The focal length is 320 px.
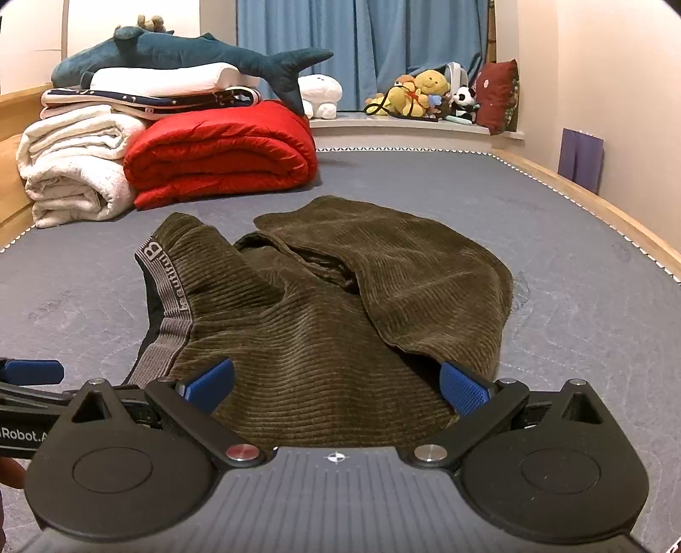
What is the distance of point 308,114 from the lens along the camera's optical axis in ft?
4.033

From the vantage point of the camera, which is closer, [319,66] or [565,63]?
[565,63]

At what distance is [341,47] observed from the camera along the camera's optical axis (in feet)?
5.043

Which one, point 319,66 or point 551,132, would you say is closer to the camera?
point 551,132

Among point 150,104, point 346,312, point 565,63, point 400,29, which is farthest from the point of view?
point 400,29

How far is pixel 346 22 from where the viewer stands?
1.448 metres

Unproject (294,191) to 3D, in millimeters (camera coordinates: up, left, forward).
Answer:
(272, 134, 864)

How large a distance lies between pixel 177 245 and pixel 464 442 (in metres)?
0.438

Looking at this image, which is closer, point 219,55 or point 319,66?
point 219,55

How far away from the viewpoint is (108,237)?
0.679 m

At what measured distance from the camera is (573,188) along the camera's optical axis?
2.650 feet

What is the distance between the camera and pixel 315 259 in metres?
0.446

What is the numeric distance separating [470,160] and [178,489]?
1.410 m

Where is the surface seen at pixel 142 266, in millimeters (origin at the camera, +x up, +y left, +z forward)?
(32, 289, 396)

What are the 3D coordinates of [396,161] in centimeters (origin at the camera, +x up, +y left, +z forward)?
(48.2, -21.0, 113.2)

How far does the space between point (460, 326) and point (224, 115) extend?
2.658 ft

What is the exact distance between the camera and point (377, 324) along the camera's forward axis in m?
0.356

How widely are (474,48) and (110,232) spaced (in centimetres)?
219.9

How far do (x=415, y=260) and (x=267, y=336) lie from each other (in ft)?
0.780

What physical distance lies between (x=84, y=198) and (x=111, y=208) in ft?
0.541

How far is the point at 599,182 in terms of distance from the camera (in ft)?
3.227

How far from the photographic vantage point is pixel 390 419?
0.873ft

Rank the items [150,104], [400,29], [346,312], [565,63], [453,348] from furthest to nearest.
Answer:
1. [400,29]
2. [565,63]
3. [150,104]
4. [346,312]
5. [453,348]
